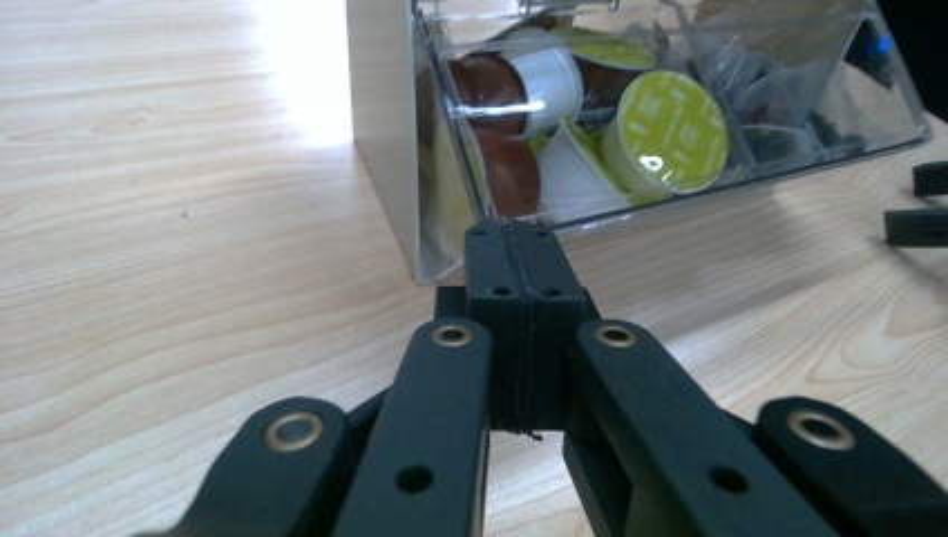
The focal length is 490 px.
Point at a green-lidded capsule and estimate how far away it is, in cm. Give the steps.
Position in the image: (669, 133)
Opposite edges: (648, 74), (676, 194)
Size in the image = √((676 − 648)² + (194 − 74)²) = 123 px
Real size ≈ 5.2 cm
Distance = focal length × real size ÷ size in the image = 490 × 5.2 ÷ 123 = 20.7 cm
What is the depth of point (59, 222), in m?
0.24
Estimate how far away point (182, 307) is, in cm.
21.9
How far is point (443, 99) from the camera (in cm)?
16.9
